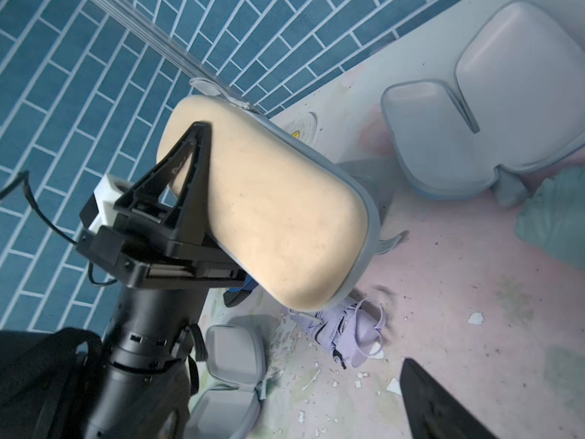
> If a person described the mint umbrella at (581, 229) as being to the left of the beige zippered umbrella sleeve at (276, 213) here, did they make an error?
1. yes
2. no
1
> If a cloth is pulled across the picture starting from the left edge, which gets covered first: the open blue sleeve at (504, 114) or the beige zippered umbrella sleeve at (276, 213)?
1. the open blue sleeve
2. the beige zippered umbrella sleeve
2
> The mint umbrella at (581, 229) lands on which side, left or right, if the image is flipped side-to-side?
1. left
2. right
1
> Which arrow key, left or right, moves a cursor on this image from the open blue sleeve at (504, 114) toward the lilac umbrella at (348, 332)?
1. left
2. right
1
